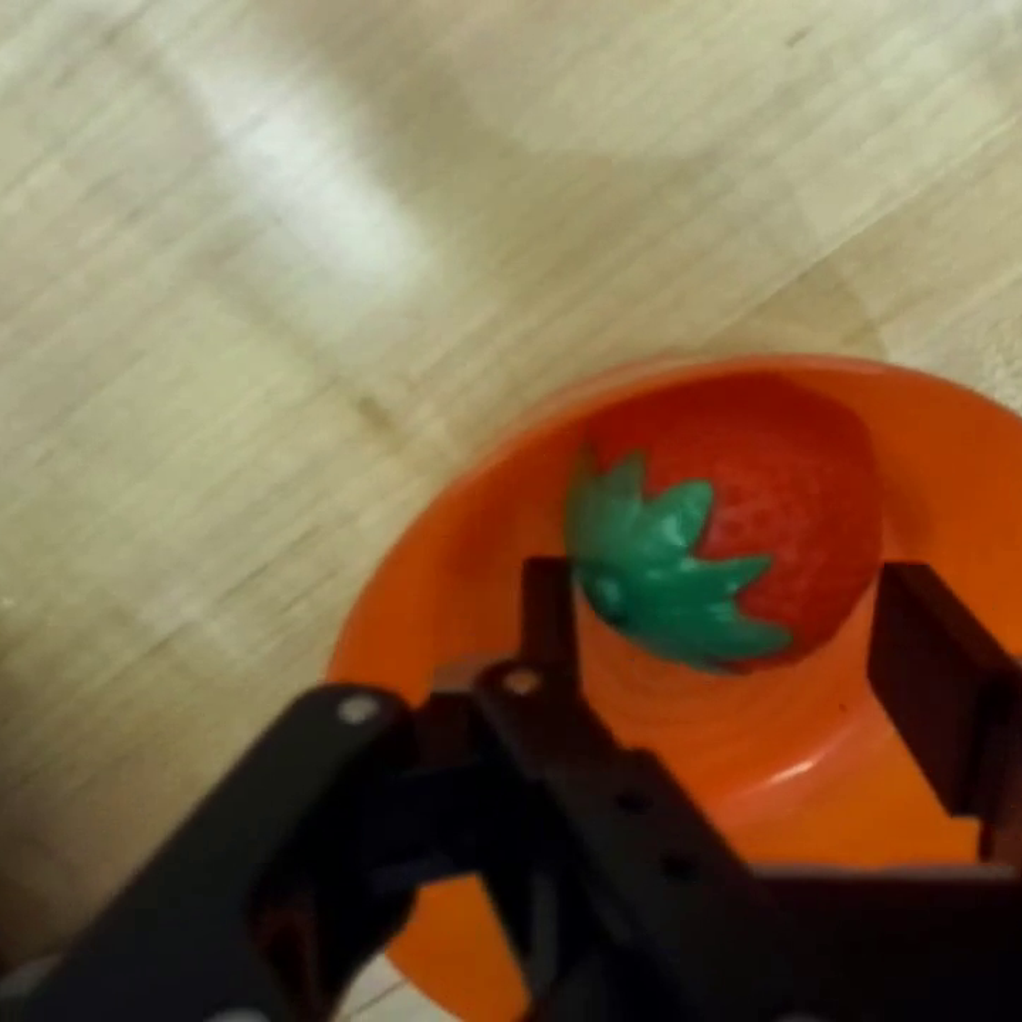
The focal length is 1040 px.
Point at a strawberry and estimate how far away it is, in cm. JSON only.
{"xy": [723, 494], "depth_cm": 14.6}
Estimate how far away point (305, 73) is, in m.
0.15
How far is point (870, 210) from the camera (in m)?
0.16
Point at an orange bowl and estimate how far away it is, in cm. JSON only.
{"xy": [774, 740], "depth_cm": 19.4}
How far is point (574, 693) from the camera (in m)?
0.12
